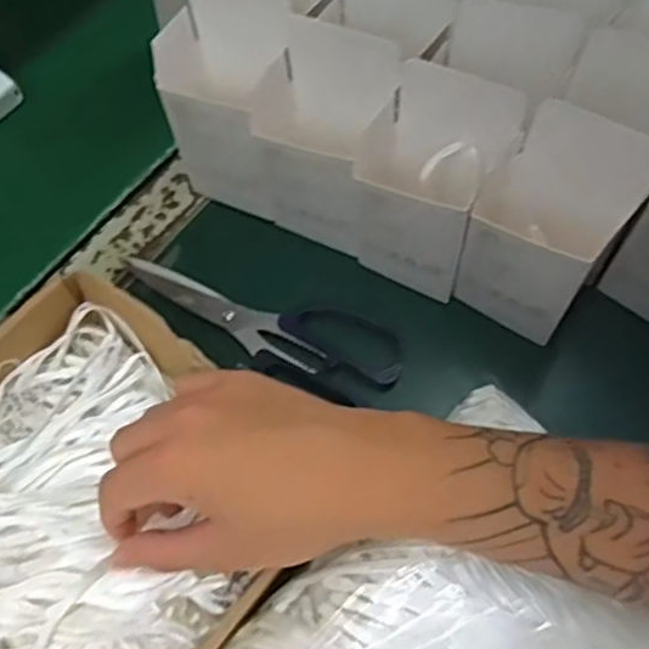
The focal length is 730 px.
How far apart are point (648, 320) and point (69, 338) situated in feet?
1.127

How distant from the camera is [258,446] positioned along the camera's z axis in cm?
32.1

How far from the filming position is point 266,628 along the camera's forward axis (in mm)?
343

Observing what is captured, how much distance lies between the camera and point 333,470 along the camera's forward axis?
0.321 meters

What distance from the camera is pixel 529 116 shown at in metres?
0.338

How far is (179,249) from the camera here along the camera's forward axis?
0.479m

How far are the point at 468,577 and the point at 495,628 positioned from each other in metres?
0.023

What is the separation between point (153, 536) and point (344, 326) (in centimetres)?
16.1

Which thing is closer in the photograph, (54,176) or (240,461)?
(240,461)

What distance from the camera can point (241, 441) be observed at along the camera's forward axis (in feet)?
1.050

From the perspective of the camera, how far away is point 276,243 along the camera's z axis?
0.482m

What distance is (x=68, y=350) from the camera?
43.6 cm

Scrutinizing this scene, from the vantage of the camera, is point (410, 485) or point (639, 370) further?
point (639, 370)

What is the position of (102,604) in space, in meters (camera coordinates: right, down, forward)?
(-0.107, 0.133, 0.361)

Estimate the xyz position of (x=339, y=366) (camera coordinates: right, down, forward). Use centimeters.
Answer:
(0.9, 2.4, 43.4)

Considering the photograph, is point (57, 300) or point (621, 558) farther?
point (57, 300)

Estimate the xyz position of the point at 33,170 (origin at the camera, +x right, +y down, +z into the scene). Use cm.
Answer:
(-24.4, -13.0, 60.0)

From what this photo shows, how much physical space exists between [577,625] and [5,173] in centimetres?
52.1

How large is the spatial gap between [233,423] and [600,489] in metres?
0.161

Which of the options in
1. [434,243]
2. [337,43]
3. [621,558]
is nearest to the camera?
[621,558]

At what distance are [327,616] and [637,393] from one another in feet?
0.886

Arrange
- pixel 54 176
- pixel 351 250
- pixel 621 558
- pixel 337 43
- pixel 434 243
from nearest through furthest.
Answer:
1. pixel 621 558
2. pixel 337 43
3. pixel 434 243
4. pixel 351 250
5. pixel 54 176

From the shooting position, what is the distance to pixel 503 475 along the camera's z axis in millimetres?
321
